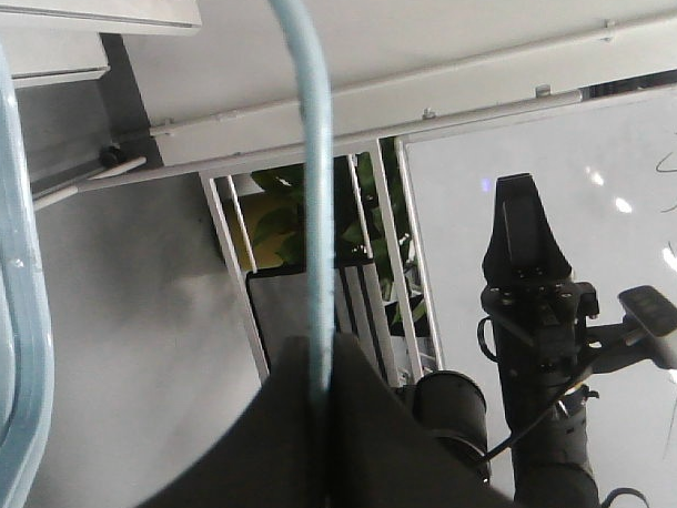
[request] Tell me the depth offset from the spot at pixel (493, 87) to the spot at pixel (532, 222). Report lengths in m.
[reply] -0.9 metres
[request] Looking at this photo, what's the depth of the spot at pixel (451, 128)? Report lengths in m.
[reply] 1.0 metres
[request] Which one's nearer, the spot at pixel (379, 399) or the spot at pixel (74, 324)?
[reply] the spot at pixel (379, 399)
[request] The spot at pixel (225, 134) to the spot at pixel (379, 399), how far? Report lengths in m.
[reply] 1.4 metres
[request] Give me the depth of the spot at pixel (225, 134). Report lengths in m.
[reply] 1.4 metres
